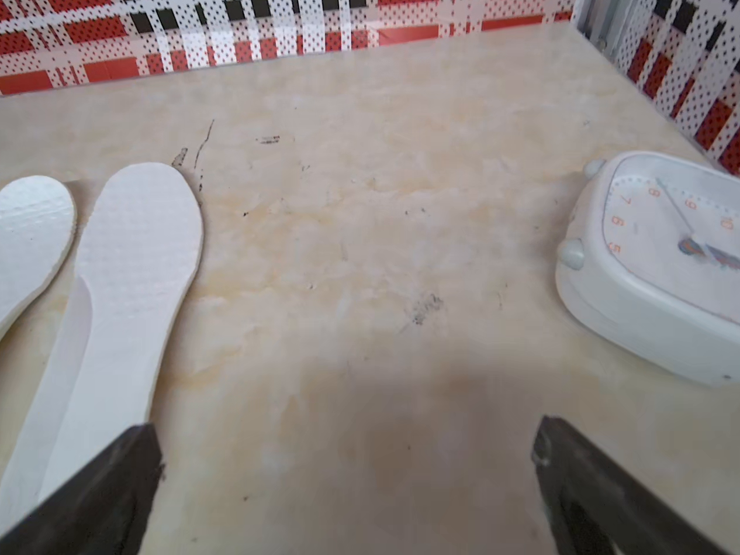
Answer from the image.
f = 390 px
Operator: Left/right offset of the white clock at column 694, row 265 with respect to the end effector?
[A] left by 145 millimeters
[B] right by 145 millimeters
Robot: B
Operator: If I'm looking through this camera, how far away is the white clock at column 694, row 265?
[A] 341 millimeters
[B] 163 millimeters
Robot: B
